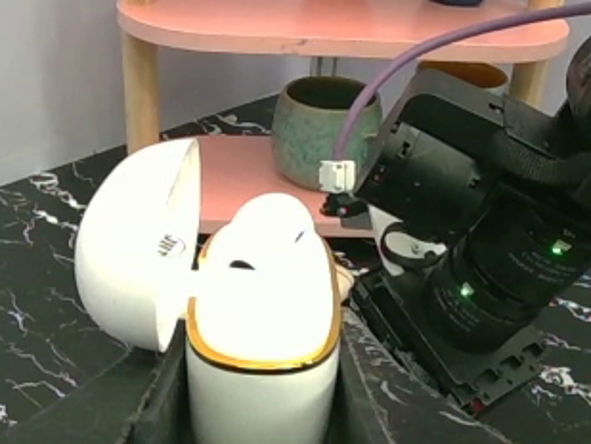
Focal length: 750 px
**Please report the distance between the lens and the point at (98, 94).**
About 0.792 m.

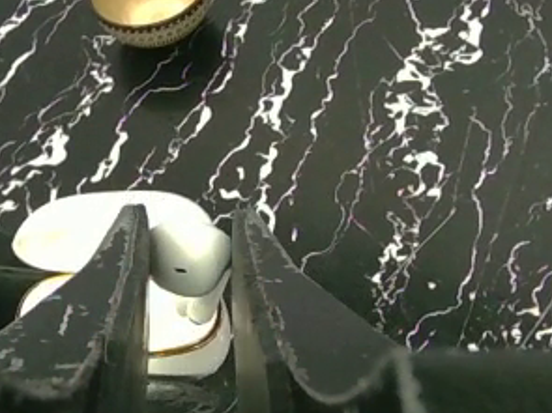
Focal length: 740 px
**Please report the distance between the lens and the point at (324, 53).**
About 0.631 m.

